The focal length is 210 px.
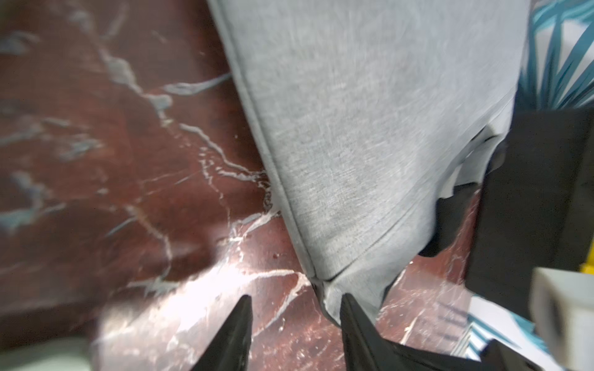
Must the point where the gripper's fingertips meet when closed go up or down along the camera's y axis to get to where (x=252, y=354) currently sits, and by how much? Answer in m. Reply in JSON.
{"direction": "down", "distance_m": 0.050}

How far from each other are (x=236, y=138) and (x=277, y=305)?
0.339 feet

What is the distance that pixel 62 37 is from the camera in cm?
6.6

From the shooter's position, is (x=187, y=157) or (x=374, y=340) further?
(x=187, y=157)

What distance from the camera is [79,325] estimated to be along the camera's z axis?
79 mm

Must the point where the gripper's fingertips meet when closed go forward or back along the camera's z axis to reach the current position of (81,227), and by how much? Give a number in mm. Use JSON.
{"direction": "back", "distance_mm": 20}

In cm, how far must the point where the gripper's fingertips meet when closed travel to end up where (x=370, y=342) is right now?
3.8

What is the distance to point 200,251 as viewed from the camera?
102 mm

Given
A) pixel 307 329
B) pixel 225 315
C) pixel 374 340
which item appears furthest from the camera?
pixel 307 329

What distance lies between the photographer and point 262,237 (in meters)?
0.12

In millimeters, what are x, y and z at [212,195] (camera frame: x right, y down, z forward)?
(-41, 5, 101)

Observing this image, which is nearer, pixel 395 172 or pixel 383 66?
pixel 383 66

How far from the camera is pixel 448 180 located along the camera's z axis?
176 mm

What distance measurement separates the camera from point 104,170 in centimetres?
7.7

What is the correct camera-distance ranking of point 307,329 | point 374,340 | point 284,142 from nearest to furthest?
1. point 374,340
2. point 284,142
3. point 307,329

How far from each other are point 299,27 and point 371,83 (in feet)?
0.13

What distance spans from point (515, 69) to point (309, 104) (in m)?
0.30

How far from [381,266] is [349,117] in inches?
4.01

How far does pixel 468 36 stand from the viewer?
0.14 meters

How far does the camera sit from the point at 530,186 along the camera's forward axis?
34.5cm

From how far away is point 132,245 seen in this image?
0.09 meters

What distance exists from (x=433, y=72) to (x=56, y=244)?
193mm

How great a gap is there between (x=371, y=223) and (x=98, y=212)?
0.13 metres

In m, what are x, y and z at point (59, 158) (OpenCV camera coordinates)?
(-0.079, -0.008, 0.070)

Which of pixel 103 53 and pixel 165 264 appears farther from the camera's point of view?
pixel 165 264

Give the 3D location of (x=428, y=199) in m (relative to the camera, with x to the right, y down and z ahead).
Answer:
(0.099, 0.010, 0.157)

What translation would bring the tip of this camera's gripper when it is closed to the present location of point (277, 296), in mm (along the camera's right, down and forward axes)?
(-12, 18, 41)
